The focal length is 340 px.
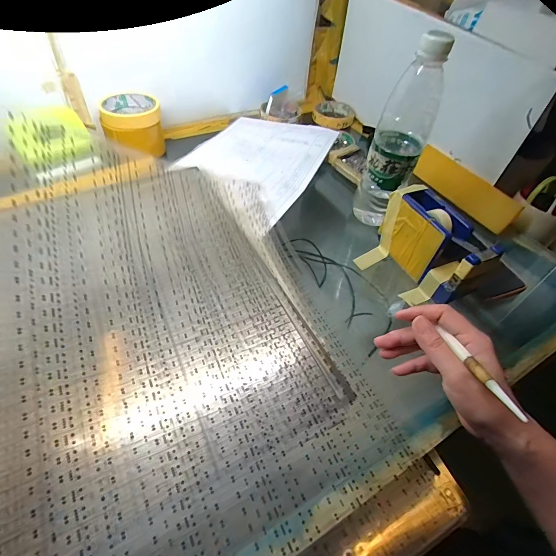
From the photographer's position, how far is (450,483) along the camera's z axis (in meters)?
0.278

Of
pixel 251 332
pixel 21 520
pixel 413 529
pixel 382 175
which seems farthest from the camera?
pixel 382 175

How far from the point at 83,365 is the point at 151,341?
0.177ft

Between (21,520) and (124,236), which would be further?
(124,236)

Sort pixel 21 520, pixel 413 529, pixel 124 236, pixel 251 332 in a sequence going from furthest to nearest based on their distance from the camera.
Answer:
pixel 251 332
pixel 124 236
pixel 413 529
pixel 21 520

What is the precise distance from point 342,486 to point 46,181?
1.095 feet

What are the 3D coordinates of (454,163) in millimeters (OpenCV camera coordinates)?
(285, -186, 543)

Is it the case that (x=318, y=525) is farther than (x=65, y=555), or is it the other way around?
(x=318, y=525)

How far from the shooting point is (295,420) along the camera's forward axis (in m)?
0.295

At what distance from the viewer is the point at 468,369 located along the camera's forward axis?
0.276 metres

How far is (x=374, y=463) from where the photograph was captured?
28.1 cm

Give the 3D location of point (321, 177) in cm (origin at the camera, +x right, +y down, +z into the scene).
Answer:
(11.8, -27.0, 89.9)

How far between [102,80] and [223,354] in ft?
1.784

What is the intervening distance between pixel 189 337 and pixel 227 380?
52 mm

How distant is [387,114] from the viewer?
39.8cm

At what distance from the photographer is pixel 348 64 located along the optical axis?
693mm

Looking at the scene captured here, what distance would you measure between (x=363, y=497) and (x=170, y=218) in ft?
1.018

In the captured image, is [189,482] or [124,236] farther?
[124,236]

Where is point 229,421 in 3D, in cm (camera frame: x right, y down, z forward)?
(-4.1, 12.0, 28.0)

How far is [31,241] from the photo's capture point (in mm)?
243

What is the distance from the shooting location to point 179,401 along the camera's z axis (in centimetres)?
27.6

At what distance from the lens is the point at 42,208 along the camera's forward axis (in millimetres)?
254

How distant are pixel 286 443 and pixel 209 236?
22.6 centimetres
